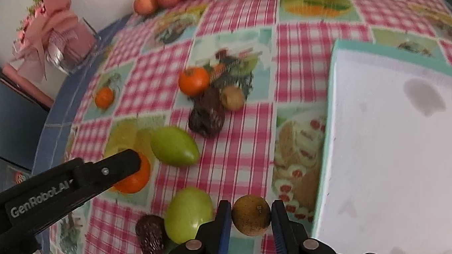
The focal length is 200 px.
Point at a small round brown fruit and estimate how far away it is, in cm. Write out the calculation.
Location: (250, 212)
Edges: (251, 194), (251, 236)
Span in the image = 236 - 194 = 42 px
Physical span ~ 2.7 cm
Distance from the camera = focal length * physical span / span in the image = 200 * 2.7 / 42 = 12.9 cm
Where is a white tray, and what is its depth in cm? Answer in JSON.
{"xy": [418, 169], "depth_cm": 13.9}
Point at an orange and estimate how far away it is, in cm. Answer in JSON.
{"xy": [193, 80], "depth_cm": 20.9}
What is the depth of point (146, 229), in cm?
16.3
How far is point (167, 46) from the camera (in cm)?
28.6
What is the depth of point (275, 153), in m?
0.185
